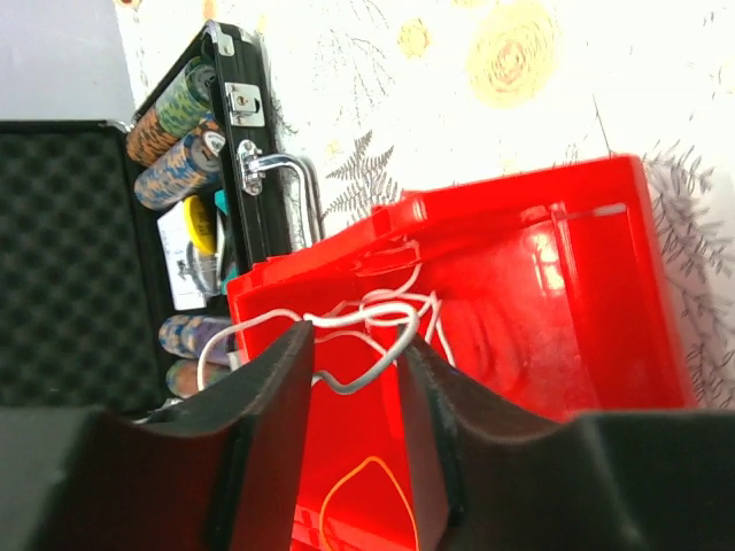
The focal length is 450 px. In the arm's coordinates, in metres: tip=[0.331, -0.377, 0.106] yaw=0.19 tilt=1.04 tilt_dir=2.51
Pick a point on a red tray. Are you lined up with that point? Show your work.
Red tray: at (540, 261)
Going straight down, the gripper lands at: (495, 297)
Offset right in the picture ≈ 0.020 m
Offset up in the picture ≈ 0.020 m
Picture right, in the arm's axes = (cos(yaw), sin(yaw)) = (cos(0.19), sin(0.19)) = (0.982, 0.189)
Picture up, in the arm's axes = (-sin(yaw), cos(yaw)) = (-0.189, 0.982)
Move = offset right × picture right + offset up × picture up = 0.020 × (0.982, 0.189) + 0.020 × (-0.189, 0.982) = (0.016, 0.023) m
Goal = tip + move = (0.331, -0.377) + (0.016, 0.023) = (0.347, -0.354) m
Length of the move = √(0.016² + 0.023²) = 0.028 m
Lined up (within 0.02 m)? 0.028 ≥ 0.02, so no
